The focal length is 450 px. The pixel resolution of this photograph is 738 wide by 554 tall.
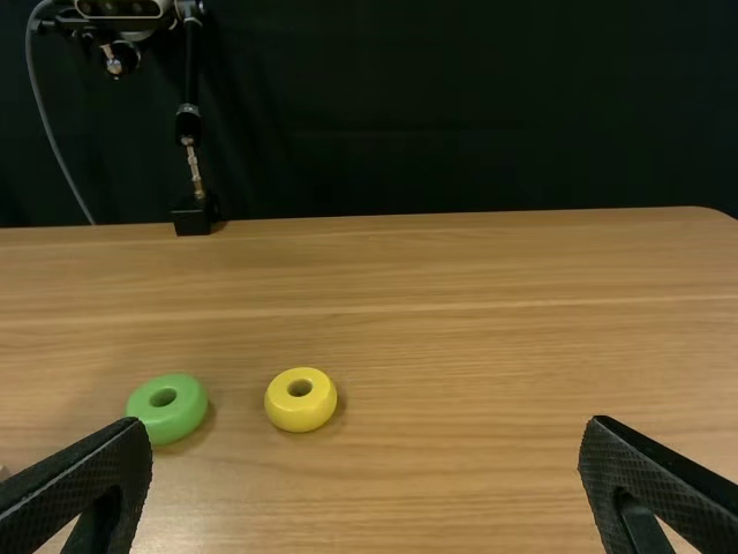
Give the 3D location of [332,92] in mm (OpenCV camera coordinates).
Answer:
(-43, -273, 655)

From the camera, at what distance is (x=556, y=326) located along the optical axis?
39.1 centimetres

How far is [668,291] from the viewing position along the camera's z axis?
0.43m

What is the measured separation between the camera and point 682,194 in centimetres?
71.9

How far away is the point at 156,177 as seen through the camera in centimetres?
70.9

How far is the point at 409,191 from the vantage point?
726 millimetres

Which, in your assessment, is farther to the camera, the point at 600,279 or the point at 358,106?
the point at 358,106

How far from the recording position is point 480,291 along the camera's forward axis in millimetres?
446

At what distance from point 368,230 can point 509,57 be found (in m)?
0.32

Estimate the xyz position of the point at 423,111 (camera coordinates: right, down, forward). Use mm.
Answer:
(92, -249, 663)

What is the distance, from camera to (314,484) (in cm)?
26.6

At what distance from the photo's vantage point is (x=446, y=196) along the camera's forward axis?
0.73 metres

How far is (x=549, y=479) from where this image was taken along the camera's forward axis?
0.26 meters

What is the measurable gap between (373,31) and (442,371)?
49.3cm

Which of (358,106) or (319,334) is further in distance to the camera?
(358,106)

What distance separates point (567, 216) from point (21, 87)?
2.606 ft

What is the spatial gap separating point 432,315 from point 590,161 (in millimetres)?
461

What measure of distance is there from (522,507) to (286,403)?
154 mm

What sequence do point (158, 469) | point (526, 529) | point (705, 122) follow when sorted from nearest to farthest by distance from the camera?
point (526, 529)
point (158, 469)
point (705, 122)

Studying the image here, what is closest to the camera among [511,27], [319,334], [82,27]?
[319,334]

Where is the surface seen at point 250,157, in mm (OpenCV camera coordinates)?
(-175, -192, 706)

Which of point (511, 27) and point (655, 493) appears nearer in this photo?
point (655, 493)

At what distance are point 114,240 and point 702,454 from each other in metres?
0.64
